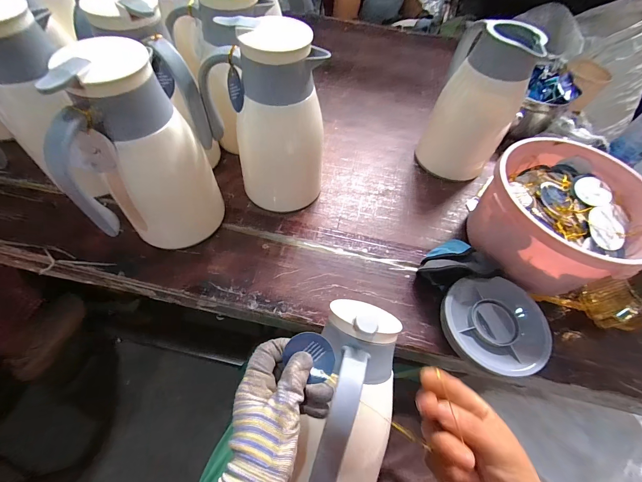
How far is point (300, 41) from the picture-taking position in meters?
0.35

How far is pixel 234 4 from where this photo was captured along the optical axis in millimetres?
431

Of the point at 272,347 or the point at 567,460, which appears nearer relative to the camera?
the point at 272,347

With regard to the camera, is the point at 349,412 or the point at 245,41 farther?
the point at 245,41

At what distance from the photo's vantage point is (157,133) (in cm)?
34.3

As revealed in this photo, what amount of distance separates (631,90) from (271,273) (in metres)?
1.30

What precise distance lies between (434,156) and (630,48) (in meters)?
0.83

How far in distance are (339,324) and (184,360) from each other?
84.9cm

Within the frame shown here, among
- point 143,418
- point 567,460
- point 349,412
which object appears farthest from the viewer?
point 143,418

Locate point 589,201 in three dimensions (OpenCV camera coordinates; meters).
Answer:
(0.397, -0.058, 0.446)

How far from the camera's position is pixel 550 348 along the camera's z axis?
392 mm

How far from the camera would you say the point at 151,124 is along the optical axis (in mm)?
336

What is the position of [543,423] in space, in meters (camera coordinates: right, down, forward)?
(0.349, 0.285, 0.473)

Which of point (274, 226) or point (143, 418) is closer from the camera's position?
point (274, 226)

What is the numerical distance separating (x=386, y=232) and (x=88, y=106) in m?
0.42

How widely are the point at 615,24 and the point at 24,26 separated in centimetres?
162.5

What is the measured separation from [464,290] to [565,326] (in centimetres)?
20.6

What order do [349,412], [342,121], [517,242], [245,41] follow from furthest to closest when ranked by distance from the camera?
[342,121] → [517,242] → [245,41] → [349,412]

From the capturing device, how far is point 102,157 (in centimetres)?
33.3

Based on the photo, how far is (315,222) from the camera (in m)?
0.52

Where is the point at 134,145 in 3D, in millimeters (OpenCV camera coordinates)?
(-209, -107, 339)

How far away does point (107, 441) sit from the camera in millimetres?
854

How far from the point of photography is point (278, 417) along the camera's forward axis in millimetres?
249
